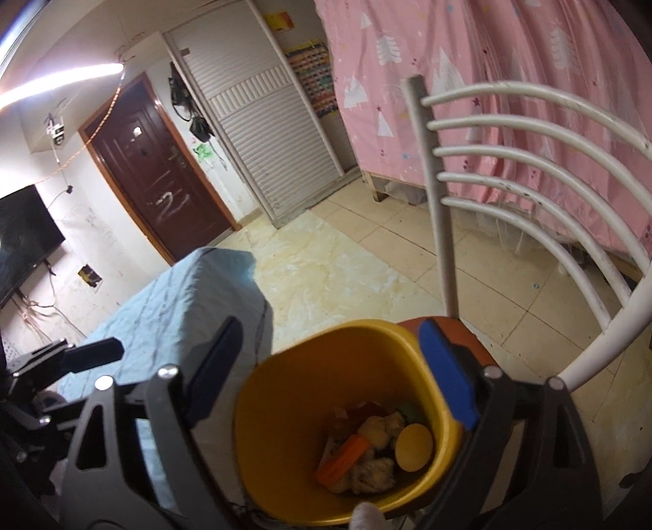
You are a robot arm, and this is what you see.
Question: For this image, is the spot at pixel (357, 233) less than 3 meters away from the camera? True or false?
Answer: True

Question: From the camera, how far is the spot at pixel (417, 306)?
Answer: Somewhere near 1.002 meters.

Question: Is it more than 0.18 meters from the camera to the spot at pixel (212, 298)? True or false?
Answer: True

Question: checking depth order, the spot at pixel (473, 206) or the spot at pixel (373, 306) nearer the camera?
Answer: That's the spot at pixel (473, 206).

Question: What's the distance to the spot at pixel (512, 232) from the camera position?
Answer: Approximately 0.812 meters.

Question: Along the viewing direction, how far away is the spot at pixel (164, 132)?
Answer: Close to 1.841 meters.

